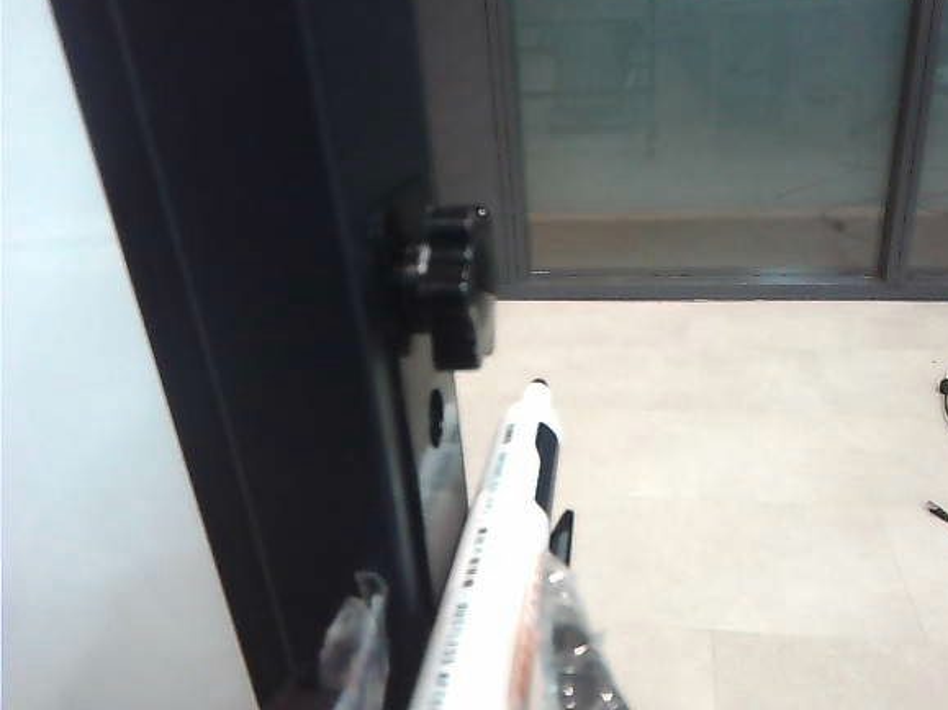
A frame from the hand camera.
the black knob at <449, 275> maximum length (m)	0.021
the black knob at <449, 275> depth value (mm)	92
